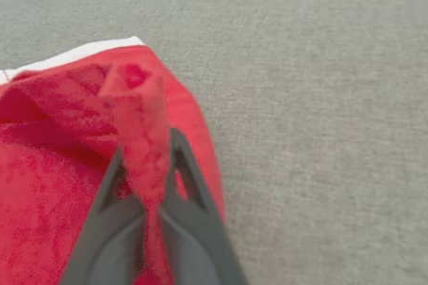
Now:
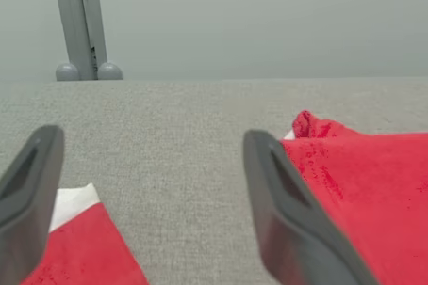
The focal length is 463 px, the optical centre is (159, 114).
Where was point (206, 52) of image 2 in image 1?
out of view
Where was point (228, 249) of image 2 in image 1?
out of view
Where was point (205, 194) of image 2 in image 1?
out of view
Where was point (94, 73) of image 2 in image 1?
out of view
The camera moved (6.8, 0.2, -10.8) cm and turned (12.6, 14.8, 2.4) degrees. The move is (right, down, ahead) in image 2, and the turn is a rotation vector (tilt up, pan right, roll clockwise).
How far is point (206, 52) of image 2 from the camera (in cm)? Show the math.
Match in image 1: out of view, so can't triangulate
Depth by eye ≈ 71.5 cm
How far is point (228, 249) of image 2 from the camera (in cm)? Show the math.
Match in image 1: out of view, so can't triangulate
Depth by eye ≈ 23.9 cm
